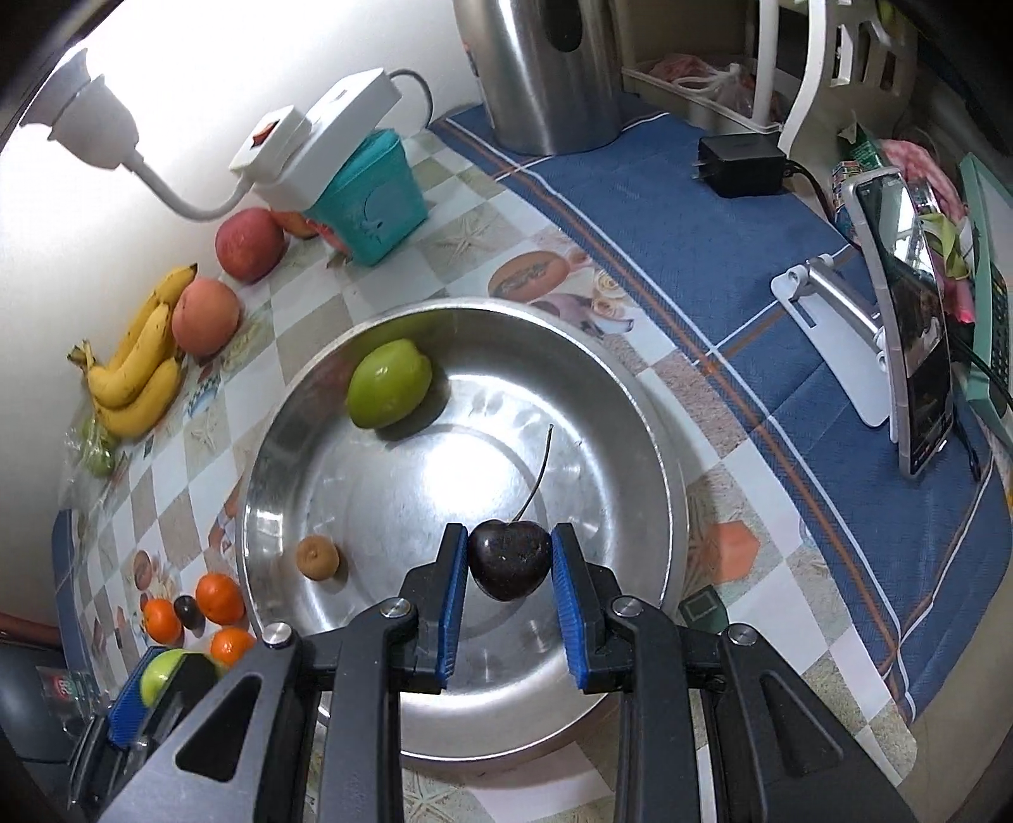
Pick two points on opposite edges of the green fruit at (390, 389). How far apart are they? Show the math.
True size ≈ 3.9 cm
Opposite edges: (362, 359), (412, 413)
Size in pixels = √((412 − 362)² + (413 − 359)²) = 74 px
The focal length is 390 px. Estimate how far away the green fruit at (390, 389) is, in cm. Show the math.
Depth = focal length × true size ÷ size in pixels = 390 × 3.9 ÷ 74 = 20.6 cm
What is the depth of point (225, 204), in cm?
14.5
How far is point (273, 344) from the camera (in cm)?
26.3
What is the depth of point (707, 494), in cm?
16.5
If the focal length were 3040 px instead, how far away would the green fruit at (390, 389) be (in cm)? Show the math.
Depth = focal length × true size ÷ size in pixels = 3040 × 3.9 ÷ 74 = 160.2 cm
